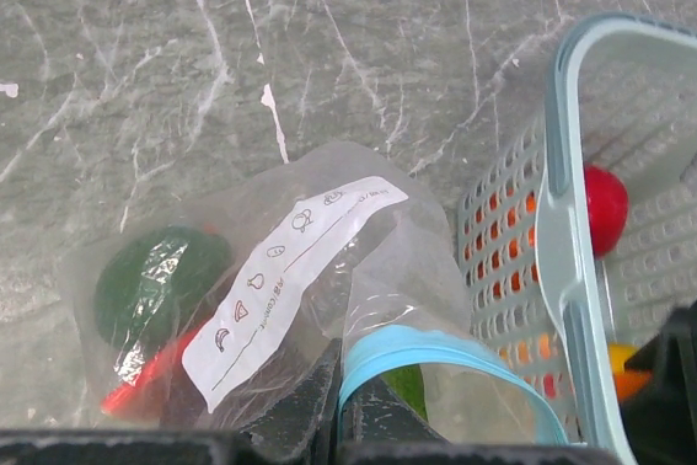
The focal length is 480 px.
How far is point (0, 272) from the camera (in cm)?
30.0
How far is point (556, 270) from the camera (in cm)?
24.4
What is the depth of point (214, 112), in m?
0.371
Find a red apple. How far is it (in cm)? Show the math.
Pixel: (607, 194)
Opposite edges: (604, 169), (612, 249)
Apparent size = √((612 - 604)² + (249 - 169)²) = 80 px
Actual size ≈ 6.8 cm
Distance from the camera = focal length · actual size / apparent size = 480 · 6.8 / 80 = 40.8 cm
